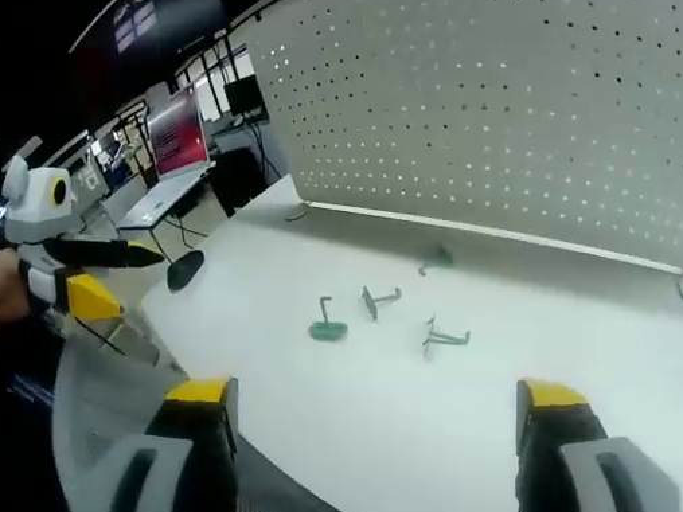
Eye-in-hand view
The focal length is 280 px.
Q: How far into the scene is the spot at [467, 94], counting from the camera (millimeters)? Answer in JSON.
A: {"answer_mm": 256}
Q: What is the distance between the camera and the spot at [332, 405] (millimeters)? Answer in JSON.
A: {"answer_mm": 247}
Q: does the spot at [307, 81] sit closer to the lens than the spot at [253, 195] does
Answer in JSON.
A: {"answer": true}
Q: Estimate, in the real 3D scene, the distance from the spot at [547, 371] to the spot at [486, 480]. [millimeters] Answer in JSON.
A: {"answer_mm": 116}
